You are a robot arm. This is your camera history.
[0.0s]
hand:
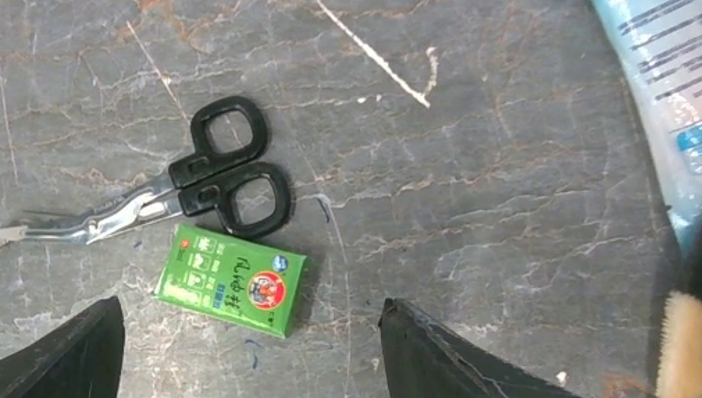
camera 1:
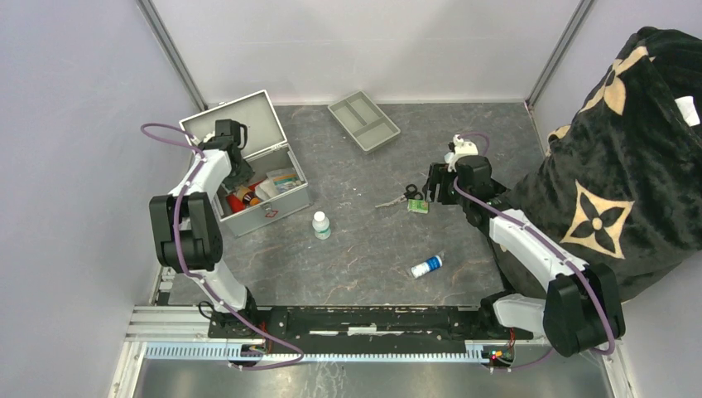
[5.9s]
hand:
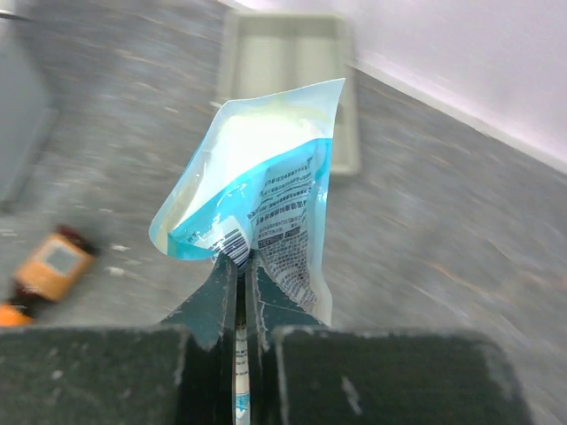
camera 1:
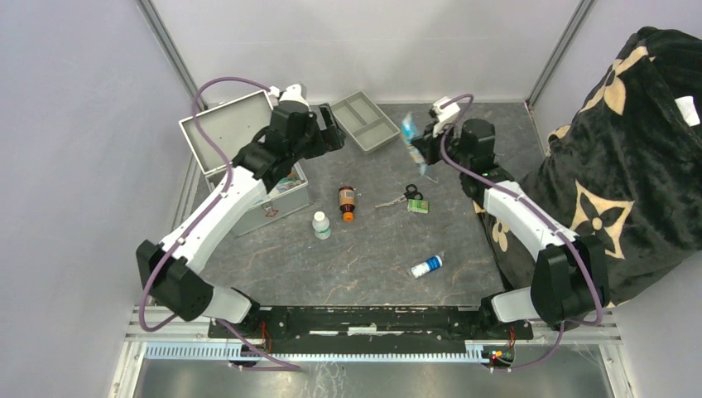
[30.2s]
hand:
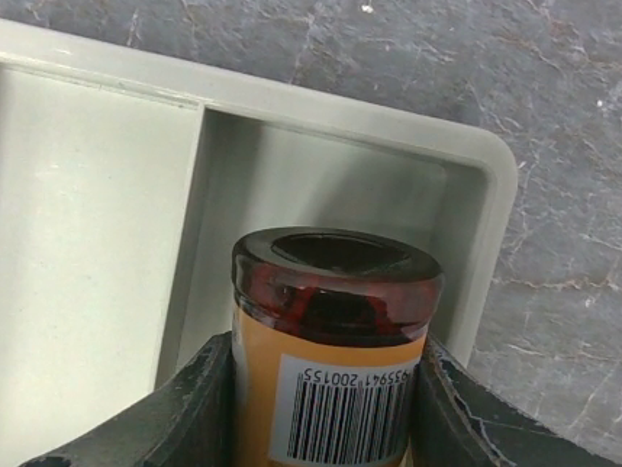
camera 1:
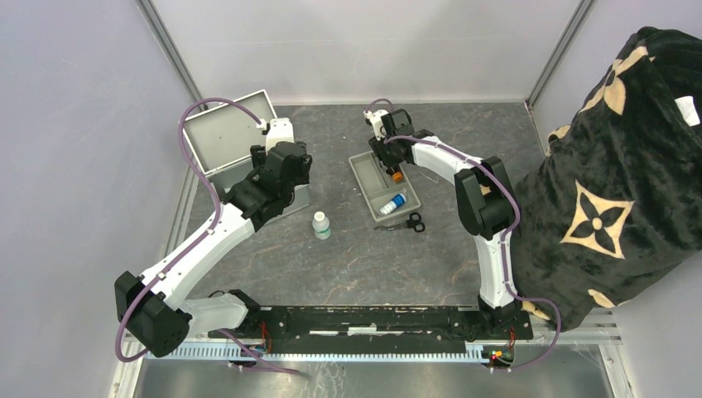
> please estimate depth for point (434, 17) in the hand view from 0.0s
26.7 cm
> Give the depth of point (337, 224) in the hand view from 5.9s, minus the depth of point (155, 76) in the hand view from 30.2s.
26.4 cm
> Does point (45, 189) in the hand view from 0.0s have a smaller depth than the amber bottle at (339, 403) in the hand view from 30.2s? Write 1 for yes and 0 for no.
0
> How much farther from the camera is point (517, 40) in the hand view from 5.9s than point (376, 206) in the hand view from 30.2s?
22.4 cm
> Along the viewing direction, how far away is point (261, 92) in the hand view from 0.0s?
26.8 cm
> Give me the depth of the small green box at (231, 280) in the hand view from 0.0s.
23.9 cm
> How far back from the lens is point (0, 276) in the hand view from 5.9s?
35.0 cm
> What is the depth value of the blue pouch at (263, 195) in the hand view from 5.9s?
12.8 cm
